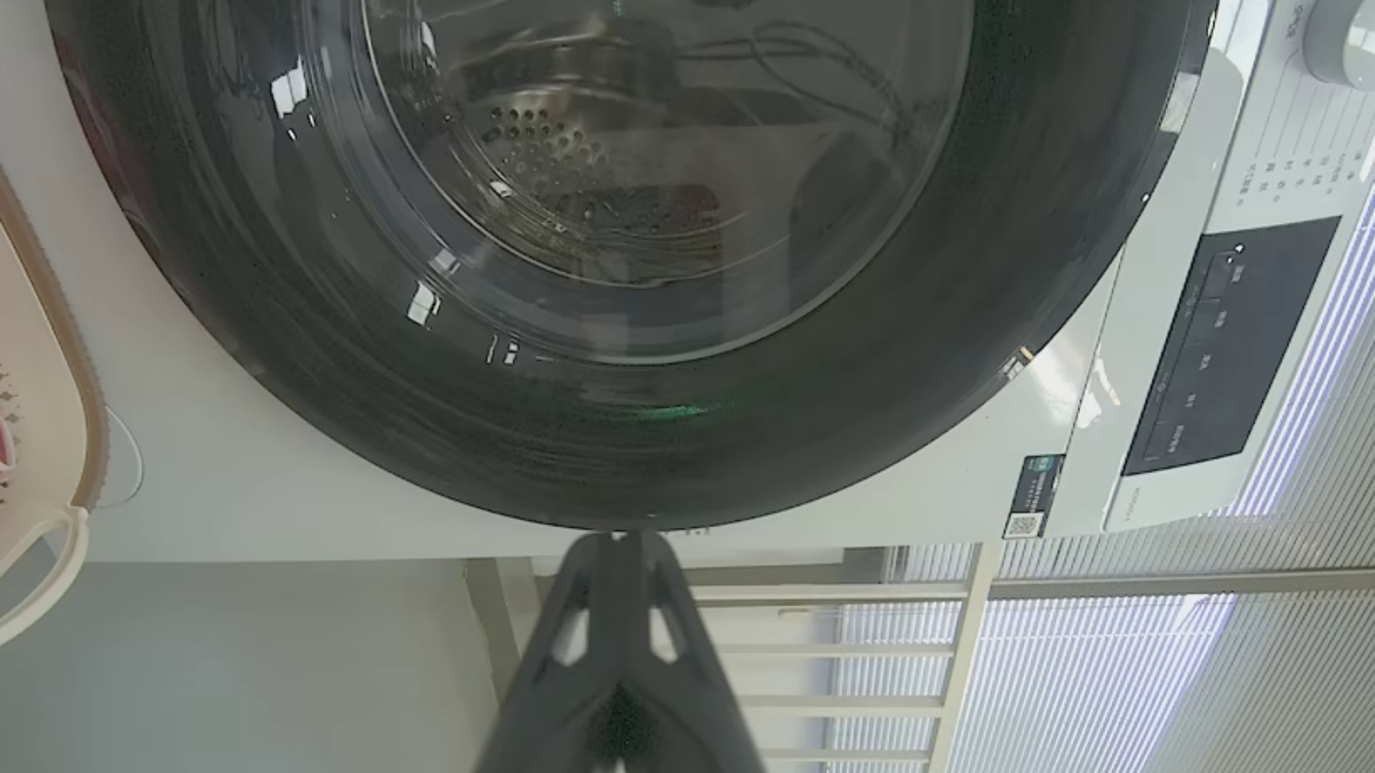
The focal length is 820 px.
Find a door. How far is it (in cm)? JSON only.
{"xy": [243, 254], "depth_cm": 40.5}
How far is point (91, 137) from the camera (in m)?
0.374
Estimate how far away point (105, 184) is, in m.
0.422
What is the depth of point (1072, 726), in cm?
220.4
